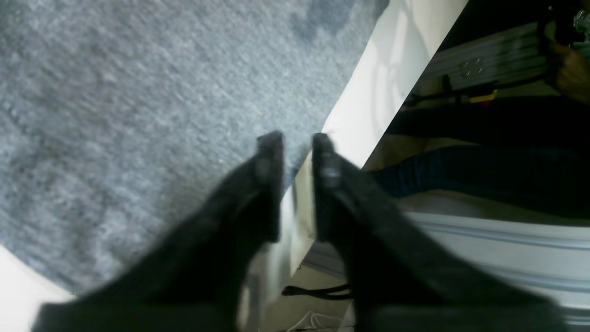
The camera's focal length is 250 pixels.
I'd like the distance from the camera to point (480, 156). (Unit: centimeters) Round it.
I'd estimate 77 centimeters.
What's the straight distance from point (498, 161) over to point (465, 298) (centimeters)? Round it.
roughly 88 centimeters
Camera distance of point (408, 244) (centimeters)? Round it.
Its depth is about 6 centimeters.
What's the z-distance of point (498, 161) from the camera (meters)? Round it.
Somewhere near 0.73 meters.
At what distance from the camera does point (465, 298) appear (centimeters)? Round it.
That's 5 centimeters.
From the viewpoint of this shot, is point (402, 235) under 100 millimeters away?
Yes.
